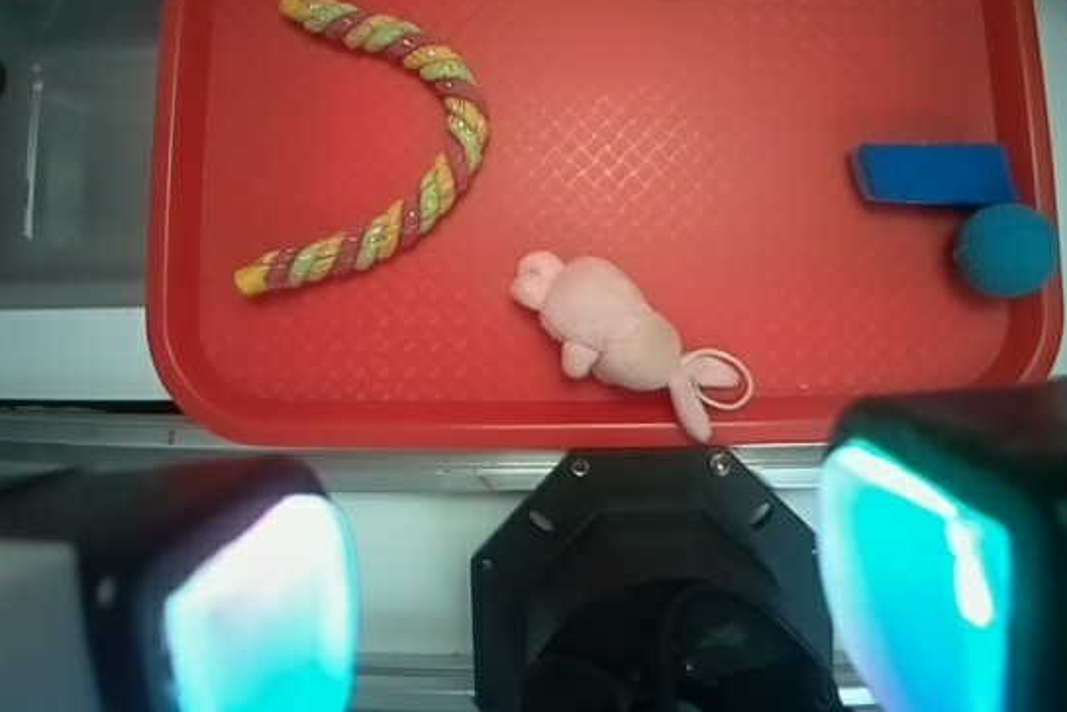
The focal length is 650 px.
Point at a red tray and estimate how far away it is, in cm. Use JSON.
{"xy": [587, 20], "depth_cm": 30.5}
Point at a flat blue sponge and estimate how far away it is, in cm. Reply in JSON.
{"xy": [932, 175], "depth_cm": 28.9}
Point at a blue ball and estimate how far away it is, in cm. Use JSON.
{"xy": [1007, 252], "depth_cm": 27.4}
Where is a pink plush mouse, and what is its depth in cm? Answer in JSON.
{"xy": [614, 326], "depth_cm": 26.7}
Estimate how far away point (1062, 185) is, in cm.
31.1
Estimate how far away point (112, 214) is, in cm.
30.2
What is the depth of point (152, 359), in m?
0.277
